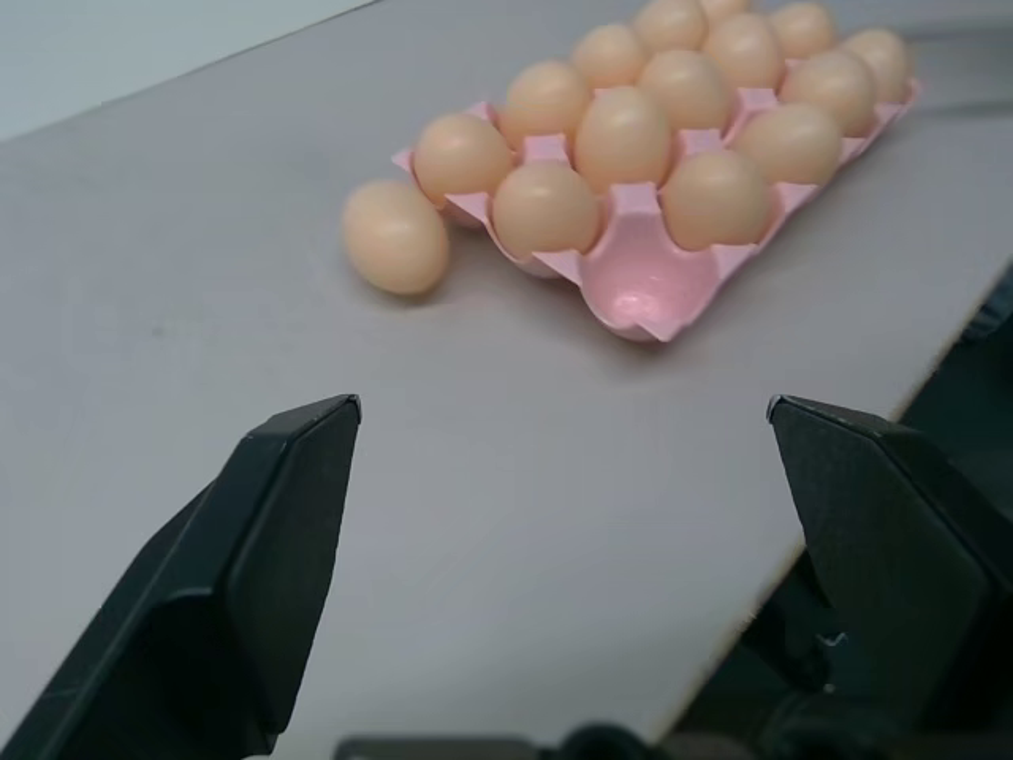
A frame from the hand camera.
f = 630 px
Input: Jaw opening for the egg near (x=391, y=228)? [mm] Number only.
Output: 37
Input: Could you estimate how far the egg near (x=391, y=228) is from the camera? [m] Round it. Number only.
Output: 0.22
